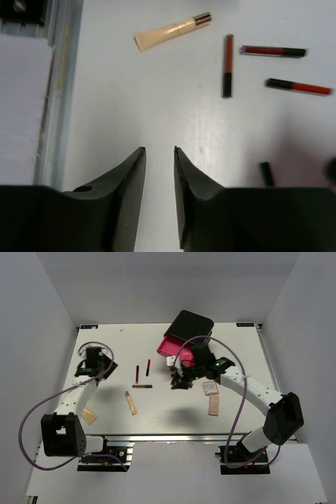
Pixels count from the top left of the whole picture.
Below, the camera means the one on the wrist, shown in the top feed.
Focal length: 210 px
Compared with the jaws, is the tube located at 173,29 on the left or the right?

right

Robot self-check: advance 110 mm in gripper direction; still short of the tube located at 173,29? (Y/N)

Y

